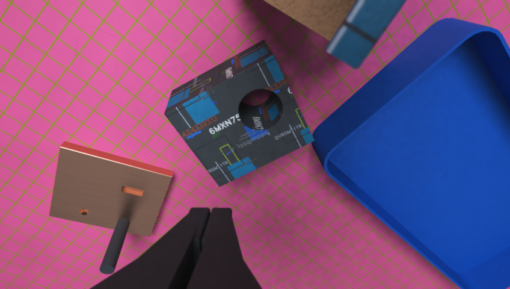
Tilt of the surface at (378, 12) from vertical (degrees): 64
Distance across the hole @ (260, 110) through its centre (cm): 3.1
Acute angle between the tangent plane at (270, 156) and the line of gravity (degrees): 90
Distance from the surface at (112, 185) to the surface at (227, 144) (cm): 12.3
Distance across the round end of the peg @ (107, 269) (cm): 1.1
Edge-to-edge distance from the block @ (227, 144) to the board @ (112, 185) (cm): 4.3
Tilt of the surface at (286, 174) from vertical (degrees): 90
